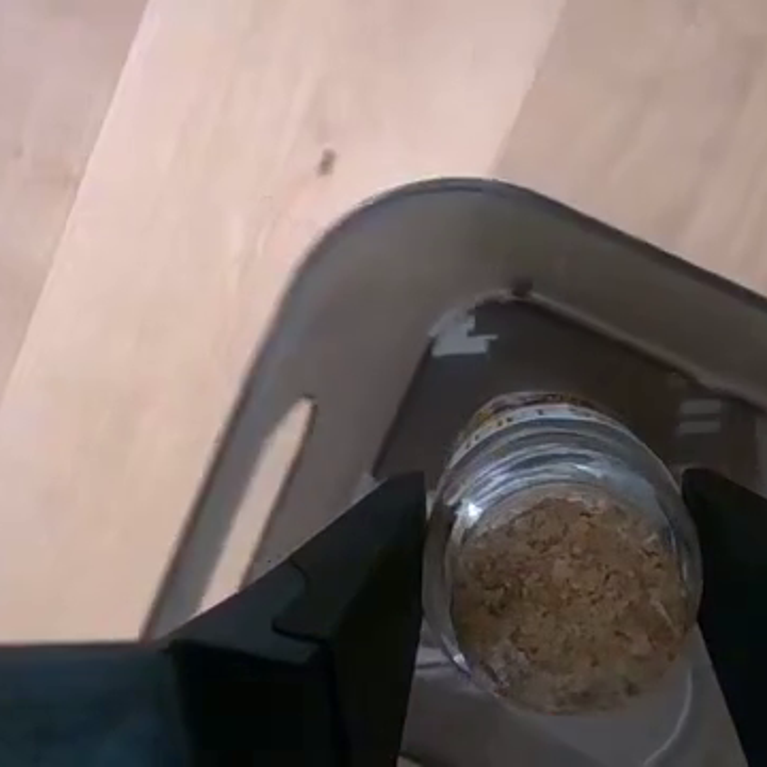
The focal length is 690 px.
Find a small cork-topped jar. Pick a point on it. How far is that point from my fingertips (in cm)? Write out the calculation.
Where the fingertips would meet: pixel (544, 511), depth: about 11.0 cm
Small cork-topped jar: pixel (563, 561), depth: about 8.5 cm
Forward = object depth - fingertip depth = 8.5 - 11.0 = -2.5 cm
Right of the fingertips: about 0.0 cm
Down from the fingertips: about 0.2 cm
Distance = sqrt(forward^2 + right^2 + down^2) = sqrt((-2.5)^2 + 0.0^2 + 0.2^2) = 2.5 cm
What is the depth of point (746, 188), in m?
0.16
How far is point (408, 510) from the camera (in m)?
0.09
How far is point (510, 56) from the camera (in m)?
0.16
